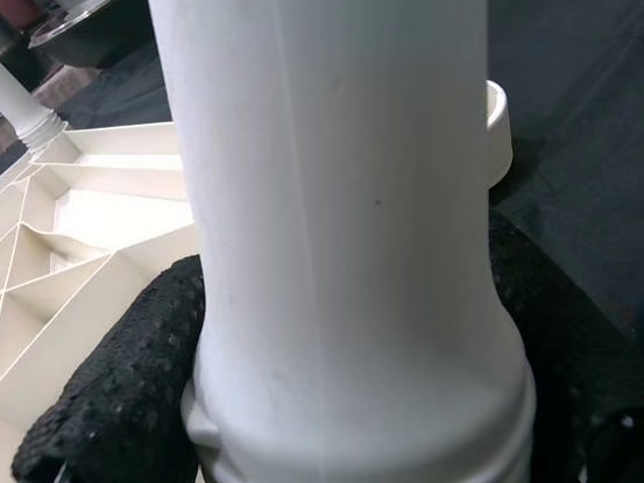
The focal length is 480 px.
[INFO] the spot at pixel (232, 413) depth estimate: 59 mm
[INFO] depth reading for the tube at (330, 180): 56 mm
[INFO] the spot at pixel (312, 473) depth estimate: 56 mm
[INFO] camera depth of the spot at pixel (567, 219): 191 mm
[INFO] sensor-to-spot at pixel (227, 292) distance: 59 mm
